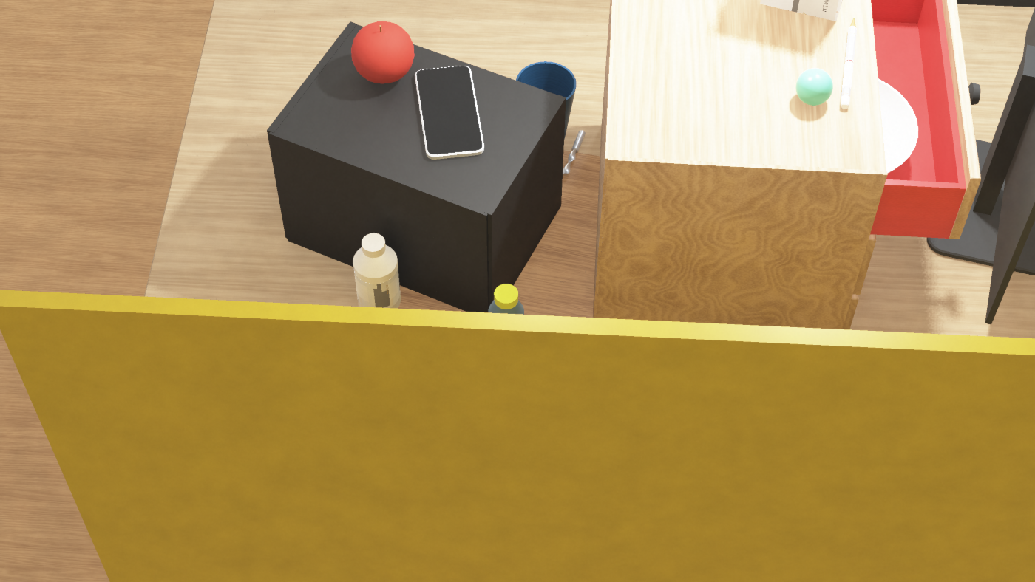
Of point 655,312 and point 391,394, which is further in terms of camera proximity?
point 655,312

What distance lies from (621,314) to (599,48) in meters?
0.546

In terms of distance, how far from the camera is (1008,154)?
214.6cm

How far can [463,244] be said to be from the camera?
2038mm

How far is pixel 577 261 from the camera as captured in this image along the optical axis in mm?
2205

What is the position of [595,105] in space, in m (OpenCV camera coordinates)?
(0.114, -0.271, 2.376)

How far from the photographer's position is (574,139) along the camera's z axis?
233.6 cm

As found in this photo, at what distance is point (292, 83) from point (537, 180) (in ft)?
1.616

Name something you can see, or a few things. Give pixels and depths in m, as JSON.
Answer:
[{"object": "bottle", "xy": [376, 274], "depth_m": 2.077}, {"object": "phone", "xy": [449, 112], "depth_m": 2.059}]

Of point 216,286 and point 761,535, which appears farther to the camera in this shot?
point 216,286

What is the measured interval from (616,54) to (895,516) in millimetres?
629

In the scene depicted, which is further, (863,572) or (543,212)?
(543,212)

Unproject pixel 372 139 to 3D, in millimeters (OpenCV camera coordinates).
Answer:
(-183, -190, 2042)

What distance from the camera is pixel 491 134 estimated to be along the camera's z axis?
204.8 cm

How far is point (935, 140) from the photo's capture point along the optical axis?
6.512 feet

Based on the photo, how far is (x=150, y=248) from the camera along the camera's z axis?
3402 mm

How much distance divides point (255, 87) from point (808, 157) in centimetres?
91.9

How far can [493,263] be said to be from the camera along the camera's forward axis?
2053 mm
